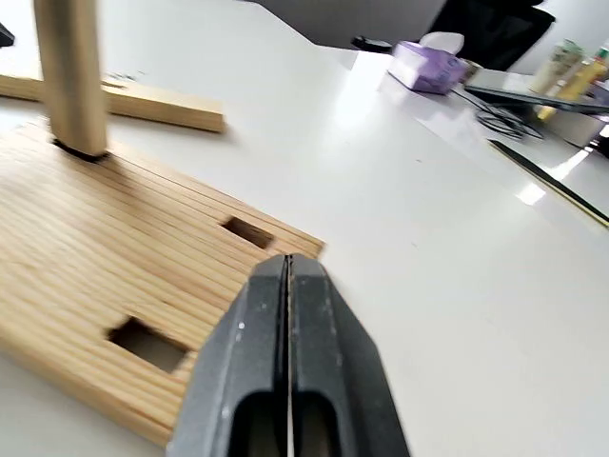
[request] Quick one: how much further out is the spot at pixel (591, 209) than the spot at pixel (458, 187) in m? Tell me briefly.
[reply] I'd say 0.057 m.
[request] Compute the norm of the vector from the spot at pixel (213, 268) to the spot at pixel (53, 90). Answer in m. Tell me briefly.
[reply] Best guess: 0.134 m.
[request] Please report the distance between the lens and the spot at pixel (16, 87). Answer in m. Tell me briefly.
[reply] Looks like 0.243 m.
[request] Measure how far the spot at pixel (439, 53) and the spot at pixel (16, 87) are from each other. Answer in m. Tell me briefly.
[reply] Somewhere around 0.654 m.
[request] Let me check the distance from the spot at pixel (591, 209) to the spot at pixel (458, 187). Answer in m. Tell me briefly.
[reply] 0.232 m or so.
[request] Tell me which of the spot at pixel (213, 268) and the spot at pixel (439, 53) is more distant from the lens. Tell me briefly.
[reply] That would be the spot at pixel (439, 53).
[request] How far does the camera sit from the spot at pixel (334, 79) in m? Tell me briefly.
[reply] About 0.493 m.
